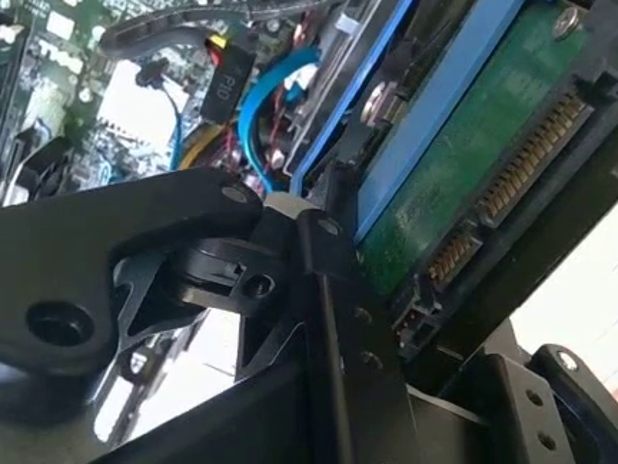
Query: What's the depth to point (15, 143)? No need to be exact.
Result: ~0.38 metres.
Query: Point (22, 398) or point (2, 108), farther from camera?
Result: Point (2, 108).
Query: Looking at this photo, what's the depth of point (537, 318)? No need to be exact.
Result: ~0.44 metres.
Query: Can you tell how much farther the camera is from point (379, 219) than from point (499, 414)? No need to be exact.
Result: ~0.04 metres.
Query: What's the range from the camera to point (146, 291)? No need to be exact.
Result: ~0.10 metres.
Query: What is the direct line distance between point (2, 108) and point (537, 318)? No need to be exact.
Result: ~0.41 metres.
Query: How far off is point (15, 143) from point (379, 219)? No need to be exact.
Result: ~0.33 metres.
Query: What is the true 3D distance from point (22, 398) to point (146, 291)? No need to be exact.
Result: ~0.03 metres.
